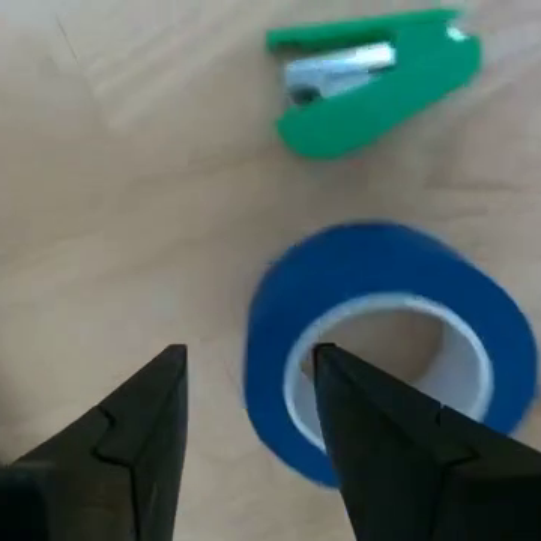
- The white core would fall on which page of a book spread, left or right, if the image is printed mirrored?
- left
- If this image were rotated 180 degrees, which side of the gripper would the white core be on, left or right?
- left
